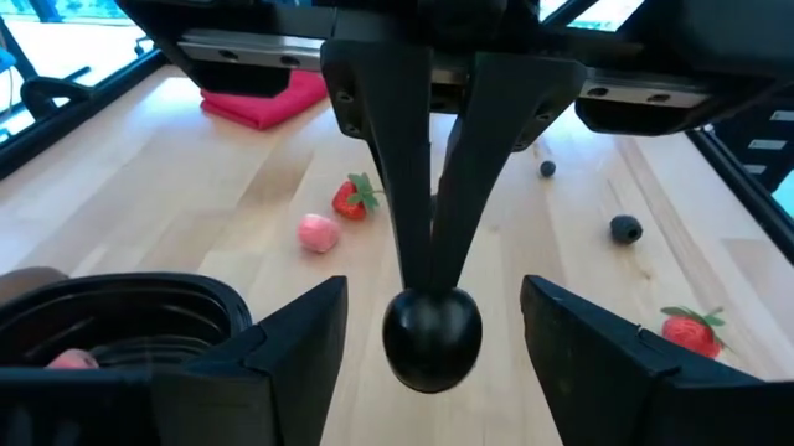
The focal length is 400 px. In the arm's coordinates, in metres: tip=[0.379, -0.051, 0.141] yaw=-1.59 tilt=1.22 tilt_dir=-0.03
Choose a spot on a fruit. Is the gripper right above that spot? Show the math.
Fruit: at (432, 340)
Going straight down, the gripper lands at: (438, 297)
Gap right in the image ≈ -0.003 m
Gap up in the image ≈ -0.014 m
Image right, in the arm's axes = (cos(yaw), sin(yaw)) = (cos(-1.59), sin(-1.59)) = (-0.019, -1.000)
Image up, in the arm's axes = (-sin(yaw), cos(yaw)) = (1.000, -0.019)
Move = gap right · image right + gap up · image up = -0.003 · (-0.019, -1.000) + (-0.014) · (1.000, -0.019) = (-0.014, 0.003) m
Goal = tip + move = (0.379, -0.051) + (-0.014, 0.003) = (0.365, -0.048) m
Length of the move = √((-0.014)² + 0.003²) = 0.014 m
Lined up (within 0.02 m)? 0.014 < 0.02, so yes
